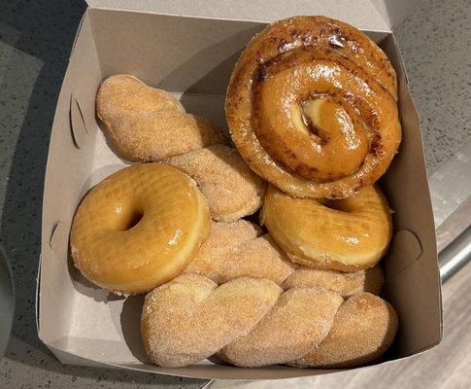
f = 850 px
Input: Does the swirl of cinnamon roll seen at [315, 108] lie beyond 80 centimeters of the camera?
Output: no
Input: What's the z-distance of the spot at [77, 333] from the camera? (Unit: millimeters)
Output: ~576 millimeters
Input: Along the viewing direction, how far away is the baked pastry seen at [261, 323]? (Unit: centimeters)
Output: ~54.2 centimeters
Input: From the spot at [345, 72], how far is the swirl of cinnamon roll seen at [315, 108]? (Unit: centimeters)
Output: ~3.0 centimeters
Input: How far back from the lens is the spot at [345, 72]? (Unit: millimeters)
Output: ~545 millimeters
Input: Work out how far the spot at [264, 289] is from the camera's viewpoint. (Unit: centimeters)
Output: ~55.2 centimeters
